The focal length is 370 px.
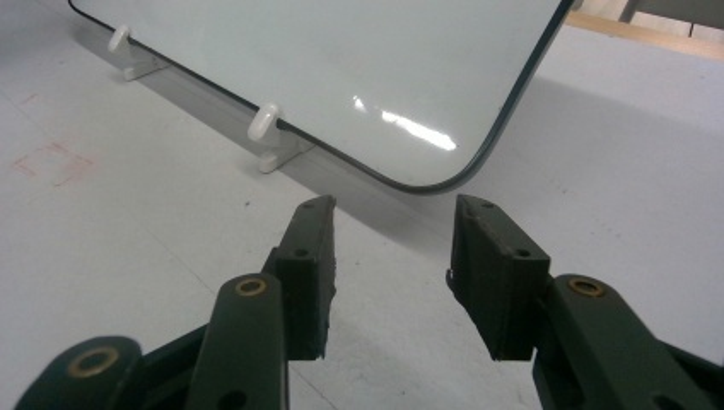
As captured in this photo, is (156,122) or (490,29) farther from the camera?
(156,122)

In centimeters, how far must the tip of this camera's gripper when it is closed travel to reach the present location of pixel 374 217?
8.3

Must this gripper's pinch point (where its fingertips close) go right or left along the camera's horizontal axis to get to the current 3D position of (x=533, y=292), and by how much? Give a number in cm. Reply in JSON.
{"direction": "right", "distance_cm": 2.5}

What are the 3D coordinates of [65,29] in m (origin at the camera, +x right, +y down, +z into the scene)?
(-0.282, -0.167, 0.352)

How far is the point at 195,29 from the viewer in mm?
242

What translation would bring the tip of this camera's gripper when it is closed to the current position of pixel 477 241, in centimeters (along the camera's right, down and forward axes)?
(1.8, 0.2, -2.6)

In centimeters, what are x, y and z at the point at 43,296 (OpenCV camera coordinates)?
(-14.5, 4.2, 16.8)

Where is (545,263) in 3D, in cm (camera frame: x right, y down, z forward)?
(3.6, 1.2, 7.2)

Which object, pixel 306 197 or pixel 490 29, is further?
pixel 306 197

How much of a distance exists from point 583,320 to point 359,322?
10.8cm

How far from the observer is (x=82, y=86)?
0.939 ft

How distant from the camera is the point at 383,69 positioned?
0.589ft

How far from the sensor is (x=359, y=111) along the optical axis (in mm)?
182

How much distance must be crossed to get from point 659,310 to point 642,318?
0.033 ft

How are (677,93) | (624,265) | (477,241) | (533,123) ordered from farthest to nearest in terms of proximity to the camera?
(677,93) > (533,123) > (624,265) > (477,241)

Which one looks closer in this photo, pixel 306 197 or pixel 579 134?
pixel 306 197

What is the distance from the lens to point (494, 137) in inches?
6.14

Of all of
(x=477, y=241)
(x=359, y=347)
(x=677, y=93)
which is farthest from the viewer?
(x=677, y=93)

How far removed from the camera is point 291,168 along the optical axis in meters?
0.222

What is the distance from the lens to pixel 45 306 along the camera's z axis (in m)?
0.164

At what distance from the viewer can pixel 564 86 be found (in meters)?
0.281

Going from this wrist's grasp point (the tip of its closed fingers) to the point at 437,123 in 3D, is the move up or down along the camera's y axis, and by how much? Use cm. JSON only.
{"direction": "up", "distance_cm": 4.3}

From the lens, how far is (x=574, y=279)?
0.236ft

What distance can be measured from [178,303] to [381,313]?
0.090m

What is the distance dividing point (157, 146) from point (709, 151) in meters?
0.348

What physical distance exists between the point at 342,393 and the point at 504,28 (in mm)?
163

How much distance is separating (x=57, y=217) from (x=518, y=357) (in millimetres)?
232
